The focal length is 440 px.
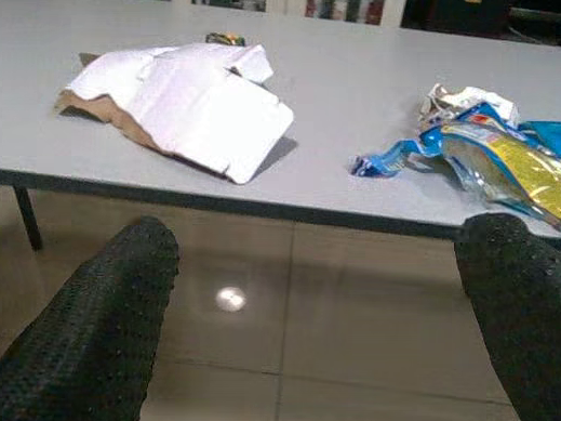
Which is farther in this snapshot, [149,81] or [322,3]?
[322,3]

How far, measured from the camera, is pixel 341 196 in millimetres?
365

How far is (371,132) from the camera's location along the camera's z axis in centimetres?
47.1

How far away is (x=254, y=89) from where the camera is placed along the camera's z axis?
409mm

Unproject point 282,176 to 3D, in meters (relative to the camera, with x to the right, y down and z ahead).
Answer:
(0.002, -0.029, 0.381)

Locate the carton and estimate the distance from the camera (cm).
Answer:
(187, 99), 40.9 cm

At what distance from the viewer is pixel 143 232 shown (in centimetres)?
9.2

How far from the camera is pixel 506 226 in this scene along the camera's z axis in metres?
0.090

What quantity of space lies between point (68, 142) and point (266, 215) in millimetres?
193

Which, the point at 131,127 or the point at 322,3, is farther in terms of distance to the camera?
the point at 322,3

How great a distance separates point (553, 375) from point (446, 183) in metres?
0.348

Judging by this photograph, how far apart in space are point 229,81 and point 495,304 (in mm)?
365

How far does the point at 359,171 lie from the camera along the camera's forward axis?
1.306 ft

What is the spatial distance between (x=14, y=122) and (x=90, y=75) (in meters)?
0.088

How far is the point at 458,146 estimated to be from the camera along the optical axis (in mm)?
384

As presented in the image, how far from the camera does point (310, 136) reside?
44.9 centimetres

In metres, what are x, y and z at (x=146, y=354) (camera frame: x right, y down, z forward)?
(-0.025, 0.026, 0.081)

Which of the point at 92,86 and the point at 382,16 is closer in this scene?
the point at 92,86
